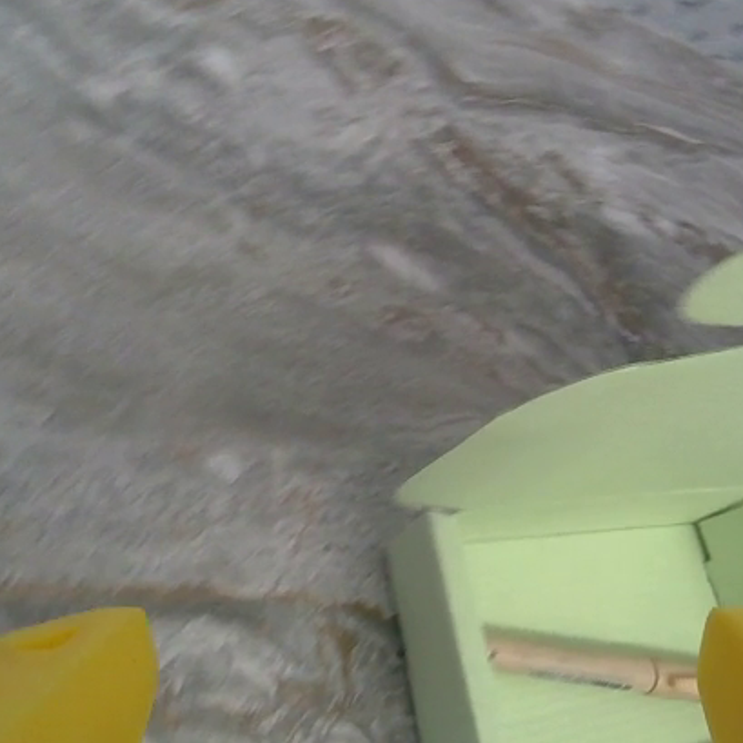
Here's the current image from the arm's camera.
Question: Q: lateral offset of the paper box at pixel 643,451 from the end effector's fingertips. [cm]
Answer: Right: 5.4 centimeters

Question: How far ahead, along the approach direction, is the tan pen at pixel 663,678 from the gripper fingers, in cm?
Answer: 11.0 centimeters

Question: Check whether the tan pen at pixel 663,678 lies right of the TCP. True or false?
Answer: True

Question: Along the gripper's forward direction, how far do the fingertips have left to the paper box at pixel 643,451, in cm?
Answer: 8.3 centimeters

